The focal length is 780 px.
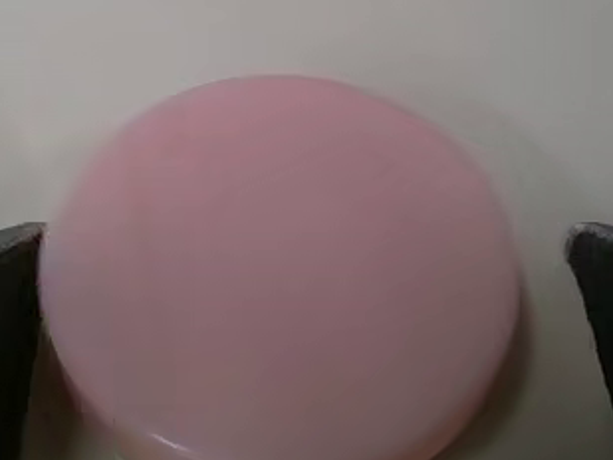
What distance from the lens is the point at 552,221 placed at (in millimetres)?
110

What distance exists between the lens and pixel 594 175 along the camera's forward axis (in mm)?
117

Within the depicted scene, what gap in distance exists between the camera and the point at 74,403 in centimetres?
9.4

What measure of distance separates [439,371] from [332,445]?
0.54 inches

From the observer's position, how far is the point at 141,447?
8.2cm

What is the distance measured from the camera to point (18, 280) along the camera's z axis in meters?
0.091

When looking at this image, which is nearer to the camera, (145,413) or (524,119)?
(145,413)

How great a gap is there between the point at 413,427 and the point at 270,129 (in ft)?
0.130

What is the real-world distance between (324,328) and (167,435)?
2.0cm

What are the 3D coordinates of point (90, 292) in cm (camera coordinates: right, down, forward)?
(-2.4, 0.7, 8.6)

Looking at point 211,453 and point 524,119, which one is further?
point 524,119

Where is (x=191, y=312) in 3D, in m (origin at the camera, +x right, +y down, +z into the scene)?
(-0.013, 0.009, 0.085)

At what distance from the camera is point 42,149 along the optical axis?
11.9cm

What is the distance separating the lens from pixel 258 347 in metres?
0.083

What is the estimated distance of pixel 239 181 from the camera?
0.094 metres

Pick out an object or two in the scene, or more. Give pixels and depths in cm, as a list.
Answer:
- round pink makeup sponge (280,292): 8.6 cm

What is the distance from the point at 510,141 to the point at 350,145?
3.4cm
